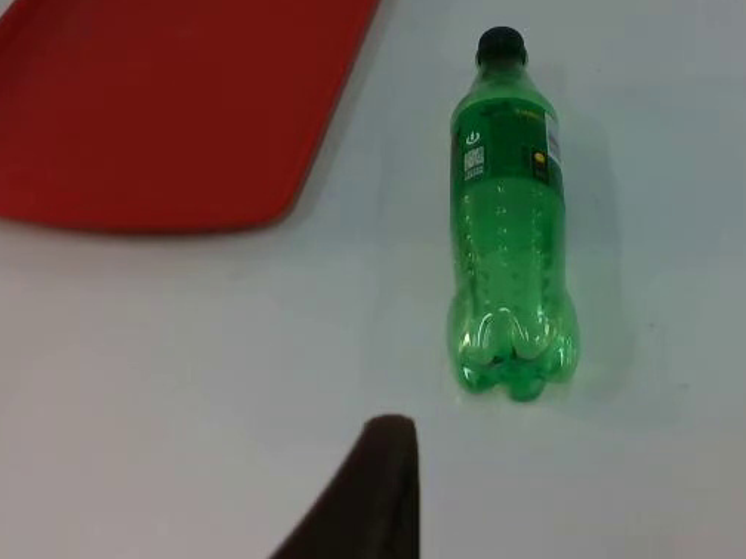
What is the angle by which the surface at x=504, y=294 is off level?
19°
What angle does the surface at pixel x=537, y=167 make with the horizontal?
28°
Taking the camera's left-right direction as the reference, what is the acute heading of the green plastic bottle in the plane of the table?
86°
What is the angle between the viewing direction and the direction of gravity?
38°
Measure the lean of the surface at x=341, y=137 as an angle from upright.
90°
